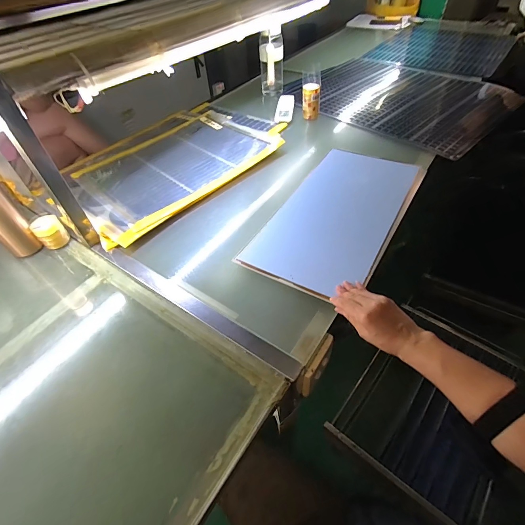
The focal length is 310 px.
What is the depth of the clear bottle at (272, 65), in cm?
108.0
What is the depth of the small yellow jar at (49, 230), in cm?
64.1
